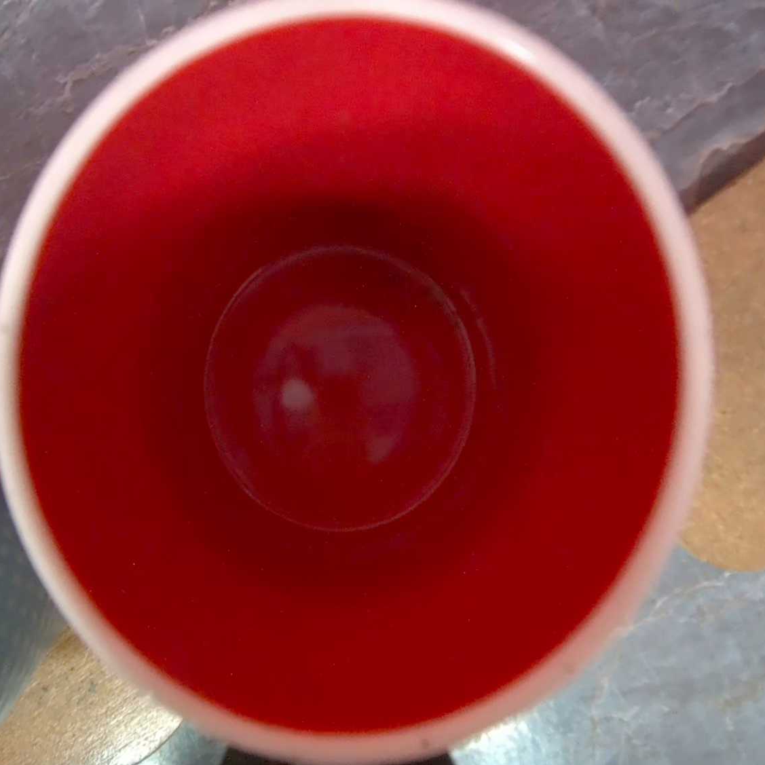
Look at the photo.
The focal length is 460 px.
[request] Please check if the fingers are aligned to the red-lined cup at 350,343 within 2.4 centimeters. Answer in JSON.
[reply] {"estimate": false}
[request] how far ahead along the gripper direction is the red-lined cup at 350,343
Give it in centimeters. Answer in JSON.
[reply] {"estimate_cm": 6}
